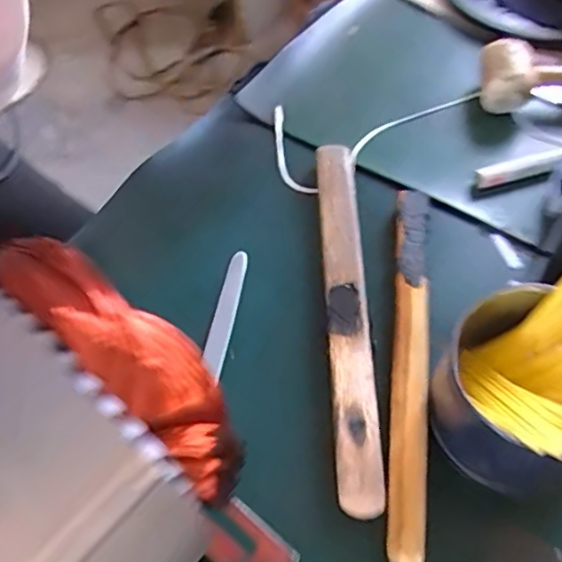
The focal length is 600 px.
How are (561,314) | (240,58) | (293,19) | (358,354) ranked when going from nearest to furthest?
(561,314) < (358,354) < (293,19) < (240,58)

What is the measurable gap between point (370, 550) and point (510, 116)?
1.223 feet

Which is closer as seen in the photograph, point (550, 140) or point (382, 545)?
point (382, 545)

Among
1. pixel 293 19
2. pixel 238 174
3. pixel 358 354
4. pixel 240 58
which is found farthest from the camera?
pixel 240 58

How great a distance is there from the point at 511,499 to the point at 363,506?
0.084 meters

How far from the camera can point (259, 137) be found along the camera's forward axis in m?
0.516

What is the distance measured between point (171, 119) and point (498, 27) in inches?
51.22

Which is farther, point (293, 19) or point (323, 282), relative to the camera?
point (293, 19)

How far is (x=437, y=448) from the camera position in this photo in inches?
14.42

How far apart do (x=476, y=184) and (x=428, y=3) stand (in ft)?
0.791

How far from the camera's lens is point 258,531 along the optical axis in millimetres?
318

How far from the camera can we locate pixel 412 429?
0.367 meters

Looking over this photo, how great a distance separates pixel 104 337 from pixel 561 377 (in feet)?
0.792

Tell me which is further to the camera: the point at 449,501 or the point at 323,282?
the point at 323,282

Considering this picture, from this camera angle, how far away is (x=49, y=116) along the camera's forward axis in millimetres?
1585

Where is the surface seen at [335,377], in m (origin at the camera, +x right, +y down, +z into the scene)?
(0.034, 0.061, 0.379)

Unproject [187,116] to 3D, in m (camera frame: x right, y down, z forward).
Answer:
(-0.270, -0.475, 1.734)

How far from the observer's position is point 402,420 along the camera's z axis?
1.205 ft

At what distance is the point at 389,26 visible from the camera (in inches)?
24.58

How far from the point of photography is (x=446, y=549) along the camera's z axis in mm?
331

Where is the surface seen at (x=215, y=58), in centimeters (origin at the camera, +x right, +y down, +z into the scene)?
(-20.4, -69.3, 186.1)

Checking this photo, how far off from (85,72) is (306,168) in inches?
61.37

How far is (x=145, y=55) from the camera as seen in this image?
1.809 metres
